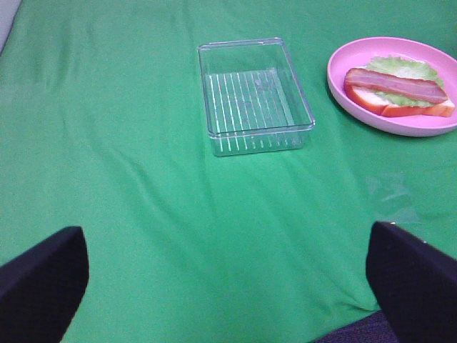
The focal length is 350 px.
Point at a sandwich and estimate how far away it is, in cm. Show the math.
Position in the image: (393, 86)
Endpoints: (344, 86), (443, 86)
Span in the image = 443 - 344 = 99 px
Physical span ≈ 13.7 cm
Depth = focal length * physical span / span in the image = 350 * 13.7 / 99 = 48.4 cm
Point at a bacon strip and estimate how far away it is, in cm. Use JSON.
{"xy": [419, 89], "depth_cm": 50.0}
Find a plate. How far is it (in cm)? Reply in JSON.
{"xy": [358, 53], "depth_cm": 57.8}
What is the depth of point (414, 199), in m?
0.420
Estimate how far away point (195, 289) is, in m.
0.354
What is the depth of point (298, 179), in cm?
43.9
